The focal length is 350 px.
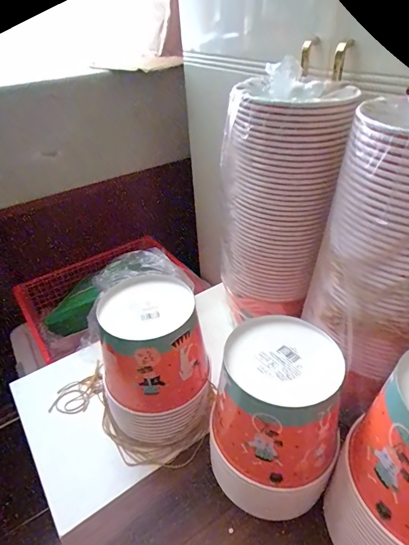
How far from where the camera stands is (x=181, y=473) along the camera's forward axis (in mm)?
498

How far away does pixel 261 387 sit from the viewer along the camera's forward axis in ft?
1.198

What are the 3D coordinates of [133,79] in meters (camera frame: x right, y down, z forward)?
(-0.178, -0.485, 0.885)

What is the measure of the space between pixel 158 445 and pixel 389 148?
48.1 centimetres

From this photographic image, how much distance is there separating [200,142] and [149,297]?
803 millimetres

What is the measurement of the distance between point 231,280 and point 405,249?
0.328m

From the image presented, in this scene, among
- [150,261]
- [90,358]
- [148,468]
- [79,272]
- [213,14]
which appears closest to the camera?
[148,468]

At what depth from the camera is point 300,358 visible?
0.400 metres

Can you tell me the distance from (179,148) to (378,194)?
0.907 metres

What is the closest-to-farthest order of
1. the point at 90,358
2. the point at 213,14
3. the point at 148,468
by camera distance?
the point at 148,468 < the point at 90,358 < the point at 213,14

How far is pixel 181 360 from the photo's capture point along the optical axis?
0.453m

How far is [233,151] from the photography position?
0.494 m

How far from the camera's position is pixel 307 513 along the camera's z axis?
17.85 inches

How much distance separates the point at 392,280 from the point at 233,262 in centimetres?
27.9

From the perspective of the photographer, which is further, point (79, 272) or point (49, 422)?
point (79, 272)

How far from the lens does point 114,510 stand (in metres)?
0.458

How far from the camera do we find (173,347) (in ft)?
1.432

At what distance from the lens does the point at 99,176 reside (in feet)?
3.281

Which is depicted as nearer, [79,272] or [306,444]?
[306,444]

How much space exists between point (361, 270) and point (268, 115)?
0.218m

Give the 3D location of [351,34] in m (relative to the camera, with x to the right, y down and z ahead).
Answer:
(0.208, -0.337, 0.498)

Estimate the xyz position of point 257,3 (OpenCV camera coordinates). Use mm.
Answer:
(269, -1374, 1794)
